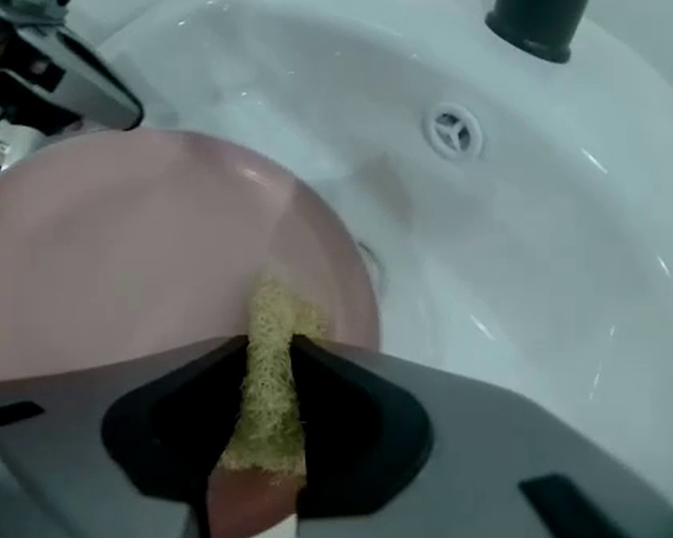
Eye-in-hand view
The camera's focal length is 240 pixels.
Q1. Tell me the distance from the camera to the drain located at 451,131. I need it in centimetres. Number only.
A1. 9.9

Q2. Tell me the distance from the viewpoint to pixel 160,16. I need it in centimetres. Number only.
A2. 12.0

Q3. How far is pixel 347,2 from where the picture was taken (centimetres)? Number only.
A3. 9.6

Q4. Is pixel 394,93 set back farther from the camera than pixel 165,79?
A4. Nope.

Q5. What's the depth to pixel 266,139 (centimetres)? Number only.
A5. 19.1

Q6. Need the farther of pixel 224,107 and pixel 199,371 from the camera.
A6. pixel 224,107

